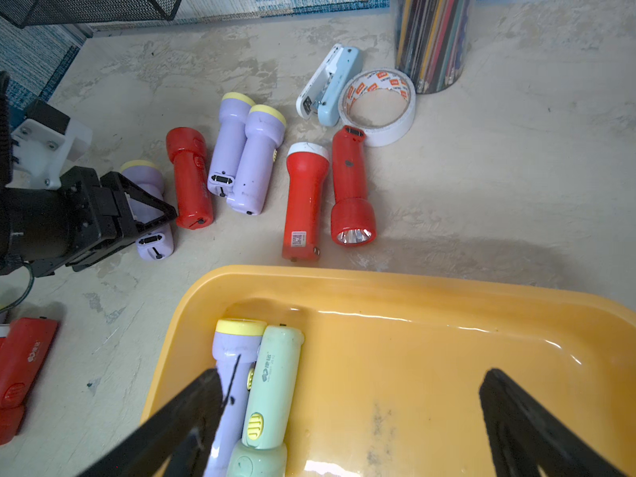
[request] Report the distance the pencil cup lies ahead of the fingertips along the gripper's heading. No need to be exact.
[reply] Approximately 27 cm
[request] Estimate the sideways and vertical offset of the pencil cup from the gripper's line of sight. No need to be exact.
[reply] Right: 8 cm and up: 13 cm
